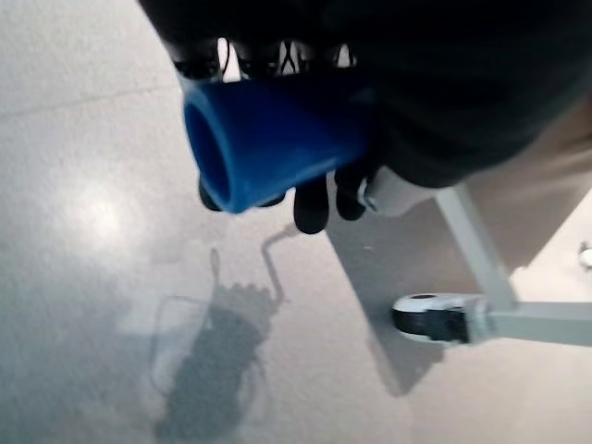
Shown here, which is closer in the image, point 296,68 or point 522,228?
point 296,68

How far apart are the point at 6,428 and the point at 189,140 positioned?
0.399m

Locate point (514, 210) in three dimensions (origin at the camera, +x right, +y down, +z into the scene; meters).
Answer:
(0.562, -0.075, 0.765)

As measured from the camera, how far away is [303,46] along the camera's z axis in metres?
0.100

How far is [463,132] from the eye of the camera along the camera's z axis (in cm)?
6.3

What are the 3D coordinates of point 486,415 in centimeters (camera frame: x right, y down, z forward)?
(33.5, 32.2, 52.6)

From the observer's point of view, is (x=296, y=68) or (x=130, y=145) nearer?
(x=296, y=68)

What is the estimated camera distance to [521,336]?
1.234 feet

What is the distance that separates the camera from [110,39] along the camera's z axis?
420mm

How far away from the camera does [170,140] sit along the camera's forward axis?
0.420 meters

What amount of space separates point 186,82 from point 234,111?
0.119ft

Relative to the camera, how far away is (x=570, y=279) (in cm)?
80.0

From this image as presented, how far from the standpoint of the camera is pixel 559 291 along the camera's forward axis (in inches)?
30.06

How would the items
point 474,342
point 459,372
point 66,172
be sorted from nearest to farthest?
point 66,172, point 474,342, point 459,372

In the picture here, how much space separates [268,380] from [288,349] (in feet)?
0.155

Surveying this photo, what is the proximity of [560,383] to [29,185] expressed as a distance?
39.91 inches

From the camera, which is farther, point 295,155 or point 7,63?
point 7,63

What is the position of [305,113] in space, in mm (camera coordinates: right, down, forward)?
(1, -37, 86)

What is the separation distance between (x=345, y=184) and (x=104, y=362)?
36.2cm

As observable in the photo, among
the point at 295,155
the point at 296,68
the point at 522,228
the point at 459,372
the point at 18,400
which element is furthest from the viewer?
the point at 522,228

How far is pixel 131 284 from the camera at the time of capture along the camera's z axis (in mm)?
358

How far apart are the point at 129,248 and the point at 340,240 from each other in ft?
1.016

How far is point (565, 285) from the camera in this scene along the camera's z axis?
0.783 m
